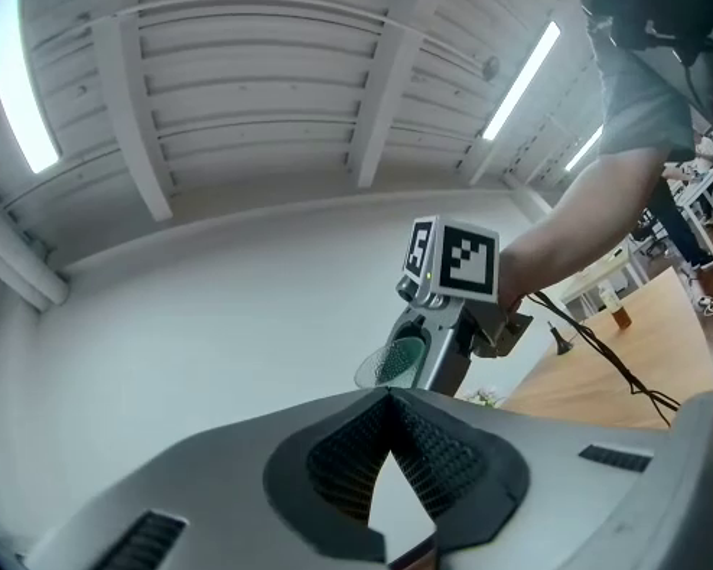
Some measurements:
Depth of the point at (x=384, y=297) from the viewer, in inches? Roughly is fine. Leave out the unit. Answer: 62
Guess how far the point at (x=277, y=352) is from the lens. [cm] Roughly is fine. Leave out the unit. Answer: 128
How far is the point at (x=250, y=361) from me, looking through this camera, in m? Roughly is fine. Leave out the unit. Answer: 1.22
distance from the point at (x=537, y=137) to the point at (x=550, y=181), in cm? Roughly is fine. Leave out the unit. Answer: 171
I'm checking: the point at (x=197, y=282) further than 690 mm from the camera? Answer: yes
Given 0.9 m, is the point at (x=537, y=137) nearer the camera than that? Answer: no
